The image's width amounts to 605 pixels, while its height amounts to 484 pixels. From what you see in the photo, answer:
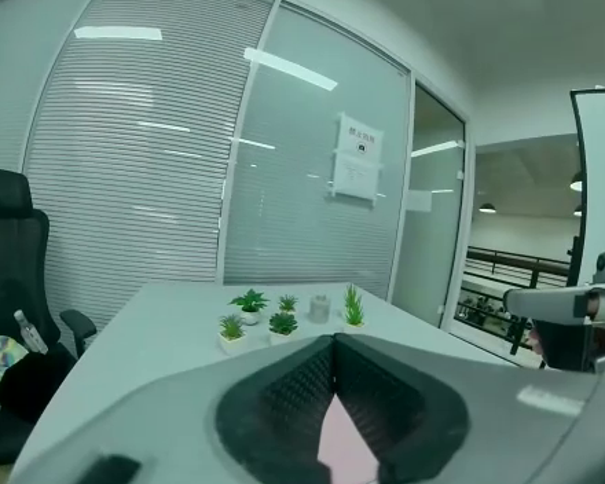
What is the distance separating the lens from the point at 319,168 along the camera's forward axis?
3.543ft

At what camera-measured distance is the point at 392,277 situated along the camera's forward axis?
1383mm

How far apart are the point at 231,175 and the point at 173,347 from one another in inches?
28.69

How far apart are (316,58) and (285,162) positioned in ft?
2.259

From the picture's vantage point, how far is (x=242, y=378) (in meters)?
0.066

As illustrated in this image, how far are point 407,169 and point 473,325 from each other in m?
1.900

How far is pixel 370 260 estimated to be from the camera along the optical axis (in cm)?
129.6

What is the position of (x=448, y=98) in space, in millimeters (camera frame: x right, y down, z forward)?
(1349, -1368, 1421)

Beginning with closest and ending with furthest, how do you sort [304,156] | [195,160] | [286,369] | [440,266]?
1. [286,369]
2. [195,160]
3. [304,156]
4. [440,266]

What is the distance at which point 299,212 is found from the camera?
1075 mm

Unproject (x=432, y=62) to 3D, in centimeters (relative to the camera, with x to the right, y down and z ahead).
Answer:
(115.1, -166.7, 130.6)

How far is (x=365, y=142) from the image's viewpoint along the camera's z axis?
1.147 metres

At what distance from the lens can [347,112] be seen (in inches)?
42.74

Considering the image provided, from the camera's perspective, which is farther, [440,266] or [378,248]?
[440,266]

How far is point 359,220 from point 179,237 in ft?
3.175

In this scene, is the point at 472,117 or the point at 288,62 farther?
the point at 472,117

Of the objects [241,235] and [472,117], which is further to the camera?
[472,117]

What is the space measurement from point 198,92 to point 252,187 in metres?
0.526

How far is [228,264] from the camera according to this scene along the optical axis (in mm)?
979

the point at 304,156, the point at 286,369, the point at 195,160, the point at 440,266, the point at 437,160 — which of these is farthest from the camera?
the point at 440,266

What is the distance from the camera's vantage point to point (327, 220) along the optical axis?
114.3cm

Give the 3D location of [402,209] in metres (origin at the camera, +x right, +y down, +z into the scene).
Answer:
(0.693, -0.226, 1.335)

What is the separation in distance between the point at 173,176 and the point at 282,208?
0.525 m
